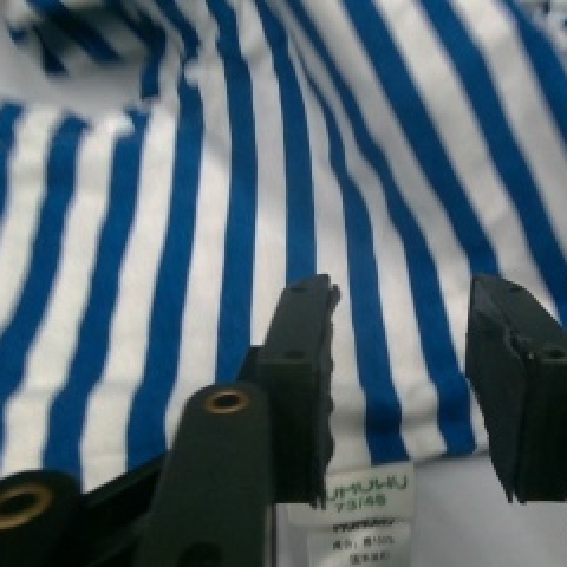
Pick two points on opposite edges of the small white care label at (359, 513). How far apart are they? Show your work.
Physical size ≈ 2.9 cm
Edge pixels: (289, 513), (414, 513)
Size in the image = 414 - 289 = 125 px
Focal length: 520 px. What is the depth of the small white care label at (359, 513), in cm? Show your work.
Distance = focal length · physical size / size in the image = 520 · 2.9 / 125 = 12.1 cm
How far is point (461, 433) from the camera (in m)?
0.131
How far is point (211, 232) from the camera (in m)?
0.158
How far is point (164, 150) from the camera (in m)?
0.173
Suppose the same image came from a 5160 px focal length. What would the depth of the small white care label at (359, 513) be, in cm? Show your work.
Distance = focal length · physical size / size in the image = 5160 · 2.9 / 125 = 119.7 cm
